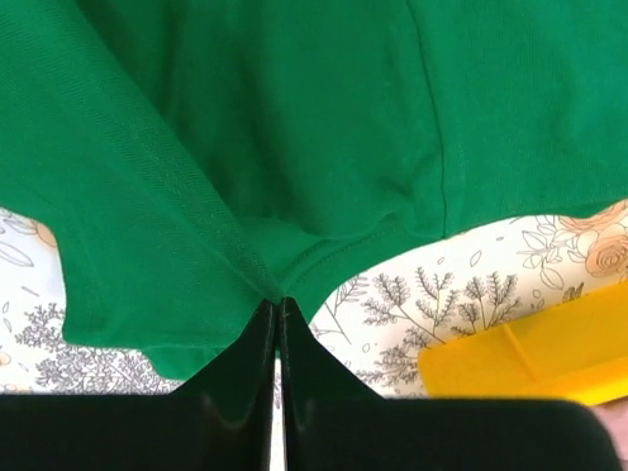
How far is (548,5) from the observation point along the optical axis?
0.18 metres

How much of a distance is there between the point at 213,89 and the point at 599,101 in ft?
0.49

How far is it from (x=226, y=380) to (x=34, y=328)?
0.660ft

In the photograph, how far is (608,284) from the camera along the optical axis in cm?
27.3

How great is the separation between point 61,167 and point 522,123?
0.18 metres

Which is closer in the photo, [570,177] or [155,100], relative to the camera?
[155,100]

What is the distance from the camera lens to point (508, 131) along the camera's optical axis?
0.669ft

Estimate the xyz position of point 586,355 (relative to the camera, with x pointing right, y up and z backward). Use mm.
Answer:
(127, -56, -239)

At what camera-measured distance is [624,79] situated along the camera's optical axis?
19.6 cm

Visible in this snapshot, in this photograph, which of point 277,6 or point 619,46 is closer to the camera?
point 277,6

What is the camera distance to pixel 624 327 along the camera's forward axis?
0.24 m

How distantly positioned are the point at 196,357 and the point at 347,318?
0.08 metres

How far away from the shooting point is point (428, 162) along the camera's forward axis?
0.21m

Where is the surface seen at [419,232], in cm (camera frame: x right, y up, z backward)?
(4.5, 0.1, -21.9)

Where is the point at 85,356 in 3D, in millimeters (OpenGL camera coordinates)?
(-120, -64, -253)

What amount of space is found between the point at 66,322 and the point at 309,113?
14.9 centimetres

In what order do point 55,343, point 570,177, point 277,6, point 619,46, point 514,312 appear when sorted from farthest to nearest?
point 514,312 > point 55,343 > point 570,177 > point 619,46 > point 277,6

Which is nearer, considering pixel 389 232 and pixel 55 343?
pixel 389 232

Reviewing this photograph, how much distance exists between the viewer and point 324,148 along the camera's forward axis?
184mm

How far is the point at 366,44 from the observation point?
176 millimetres

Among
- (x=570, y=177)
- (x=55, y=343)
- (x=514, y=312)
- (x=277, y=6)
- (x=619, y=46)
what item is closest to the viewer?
(x=277, y=6)

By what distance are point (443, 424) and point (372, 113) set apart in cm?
16.7

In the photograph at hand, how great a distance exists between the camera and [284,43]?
0.17 metres
